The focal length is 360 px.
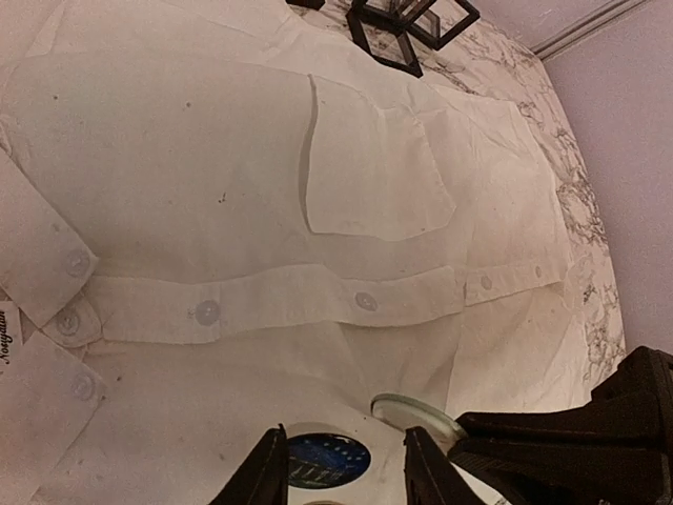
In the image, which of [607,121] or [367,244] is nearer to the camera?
[367,244]

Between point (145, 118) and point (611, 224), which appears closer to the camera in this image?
point (145, 118)

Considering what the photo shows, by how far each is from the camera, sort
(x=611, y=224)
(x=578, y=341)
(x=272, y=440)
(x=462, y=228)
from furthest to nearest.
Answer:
(x=611, y=224), (x=578, y=341), (x=462, y=228), (x=272, y=440)

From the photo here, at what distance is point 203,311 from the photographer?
166 millimetres

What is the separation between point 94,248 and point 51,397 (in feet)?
0.246

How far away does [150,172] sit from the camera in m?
0.161

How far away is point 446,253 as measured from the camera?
27.2 cm

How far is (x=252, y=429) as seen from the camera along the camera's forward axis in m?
0.166

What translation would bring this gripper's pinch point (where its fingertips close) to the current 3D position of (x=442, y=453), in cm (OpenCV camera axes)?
(2.3, -0.6, -1.8)

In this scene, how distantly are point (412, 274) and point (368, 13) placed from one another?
0.251m

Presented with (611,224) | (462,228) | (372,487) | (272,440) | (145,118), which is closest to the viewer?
(272,440)

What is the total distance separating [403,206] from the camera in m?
0.258

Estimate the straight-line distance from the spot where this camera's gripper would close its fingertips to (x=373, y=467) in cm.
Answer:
13.1

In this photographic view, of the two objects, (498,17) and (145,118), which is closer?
(145,118)

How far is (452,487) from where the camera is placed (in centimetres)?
6.1

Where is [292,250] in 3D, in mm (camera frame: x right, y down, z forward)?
(-29, -5, 200)

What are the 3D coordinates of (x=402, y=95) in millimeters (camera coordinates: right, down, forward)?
(53, -149, 296)

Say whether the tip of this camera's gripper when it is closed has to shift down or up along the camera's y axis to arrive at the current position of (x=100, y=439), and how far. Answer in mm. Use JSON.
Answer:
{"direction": "down", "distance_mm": 31}

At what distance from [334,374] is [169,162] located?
14.9 cm

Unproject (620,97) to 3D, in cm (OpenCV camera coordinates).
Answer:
(56.2, -32.8, 51.5)

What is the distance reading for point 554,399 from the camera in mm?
329

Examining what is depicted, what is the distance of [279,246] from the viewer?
0.640 feet

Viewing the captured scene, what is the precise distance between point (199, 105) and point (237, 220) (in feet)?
0.243

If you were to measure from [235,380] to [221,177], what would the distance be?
108 millimetres

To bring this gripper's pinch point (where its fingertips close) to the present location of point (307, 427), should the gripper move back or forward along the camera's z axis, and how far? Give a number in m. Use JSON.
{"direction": "forward", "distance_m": 0.089}

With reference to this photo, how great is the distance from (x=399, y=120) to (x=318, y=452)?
0.847ft

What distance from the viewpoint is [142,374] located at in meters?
0.144
